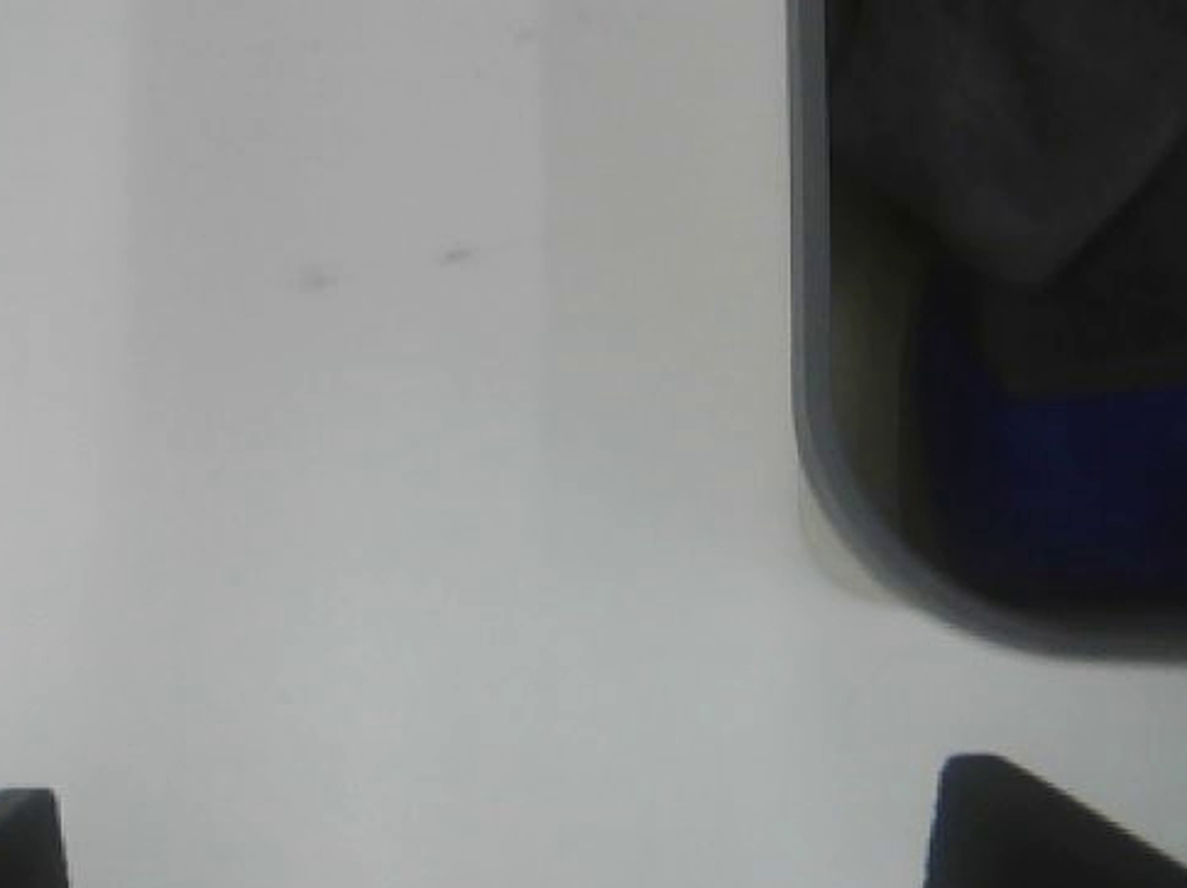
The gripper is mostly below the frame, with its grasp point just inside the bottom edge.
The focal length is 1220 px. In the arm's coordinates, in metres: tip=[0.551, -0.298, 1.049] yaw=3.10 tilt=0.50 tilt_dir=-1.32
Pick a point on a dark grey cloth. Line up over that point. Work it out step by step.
Dark grey cloth: pixel (1029, 123)
Going straight down, the gripper lands at: (595, 734)
Gap right in the picture ~ 0.135 m
Gap up in the picture ~ 0.191 m
Picture right, in the arm's axes = (cos(yaw), sin(yaw)) = (cos(3.10), sin(3.10)) = (-0.999, 0.042)
Picture up, in the arm's axes = (-sin(yaw), cos(yaw)) = (-0.042, -0.999)
Move = gap right * picture right + gap up * picture up = 0.135 * (-0.999, 0.042) + 0.191 * (-0.042, -0.999) = (-0.143, -0.185) m
New position = tip + move = (0.551, -0.298) + (-0.143, -0.185) = (0.408, -0.483) m
Length of the move = sqrt((-0.143)**2 + (-0.185)**2) = 0.234 m
Lined up to begin with (within 0.02 m)? 0.234 >= 0.02, so no
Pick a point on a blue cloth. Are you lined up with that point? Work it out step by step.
Blue cloth: pixel (1095, 463)
Going straight down, the gripper lands at: (595, 734)
Gap right in the picture ~ 0.156 m
Gap up in the picture ~ 0.089 m
Picture right, in the arm's axes = (cos(yaw), sin(yaw)) = (cos(3.10), sin(3.10)) = (-0.999, 0.042)
Picture up, in the arm's axes = (-sin(yaw), cos(yaw)) = (-0.042, -0.999)
Move = gap right * picture right + gap up * picture up = 0.156 * (-0.999, 0.042) + 0.089 * (-0.042, -0.999) = (-0.160, -0.082) m
New position = tip + move = (0.551, -0.298) + (-0.160, -0.082) = (0.391, -0.380) m
Length of the move = sqrt((-0.160)**2 + (-0.082)**2) = 0.180 m
Lined up (within 0.02 m)? 0.180 >= 0.02, so no
